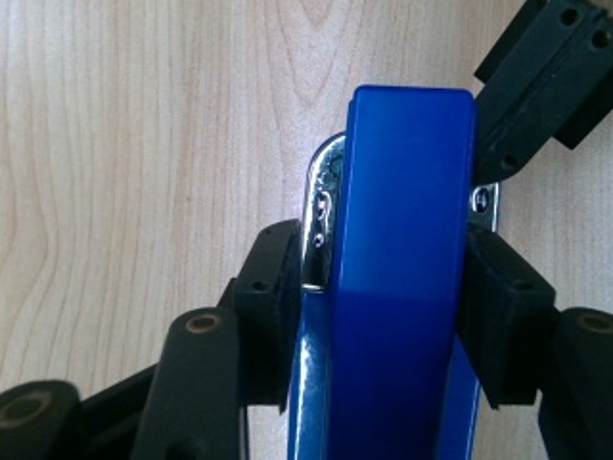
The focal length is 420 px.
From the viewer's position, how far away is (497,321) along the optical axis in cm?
6.5

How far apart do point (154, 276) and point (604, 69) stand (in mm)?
136

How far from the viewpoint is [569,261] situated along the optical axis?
119 millimetres

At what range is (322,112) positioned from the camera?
0.449ft

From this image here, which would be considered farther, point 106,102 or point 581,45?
point 106,102

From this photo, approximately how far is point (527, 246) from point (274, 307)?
0.089m

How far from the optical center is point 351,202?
7.0 centimetres

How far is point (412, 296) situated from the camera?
0.228 feet

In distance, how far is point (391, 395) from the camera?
2.82 inches

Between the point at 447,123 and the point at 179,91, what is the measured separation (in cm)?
10.9

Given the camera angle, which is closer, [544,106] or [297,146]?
[544,106]

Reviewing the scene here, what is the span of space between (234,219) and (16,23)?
11.6 cm

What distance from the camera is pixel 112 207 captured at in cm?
14.9

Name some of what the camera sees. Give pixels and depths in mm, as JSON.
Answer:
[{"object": "blue stapler", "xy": [401, 278], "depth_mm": 70}]

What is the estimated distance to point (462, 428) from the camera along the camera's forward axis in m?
0.102

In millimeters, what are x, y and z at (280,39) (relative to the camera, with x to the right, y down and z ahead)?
(-9, -65, 141)

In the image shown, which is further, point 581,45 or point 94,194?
point 94,194

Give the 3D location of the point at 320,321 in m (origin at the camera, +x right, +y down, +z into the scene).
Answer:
(0.004, 0.022, 0.101)
